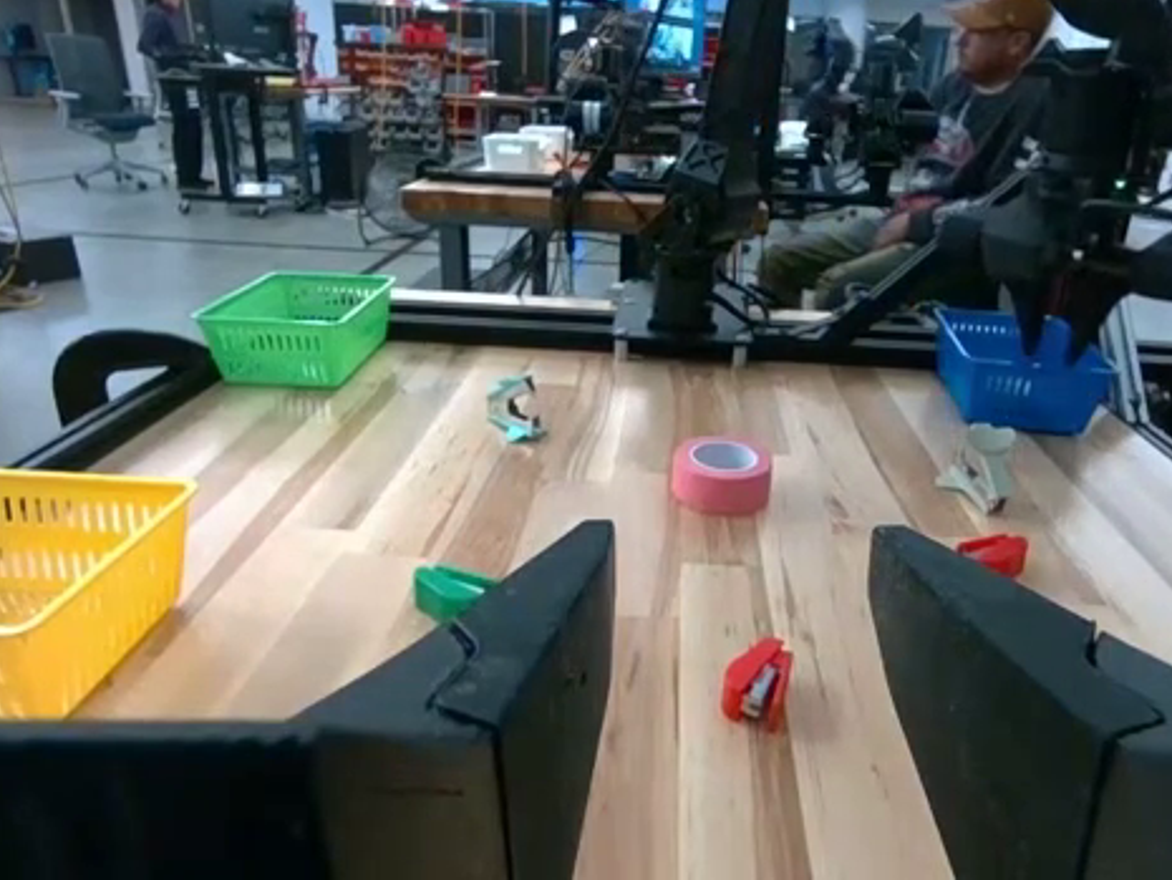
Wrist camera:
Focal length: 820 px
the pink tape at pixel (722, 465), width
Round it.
My estimate is 6 cm.
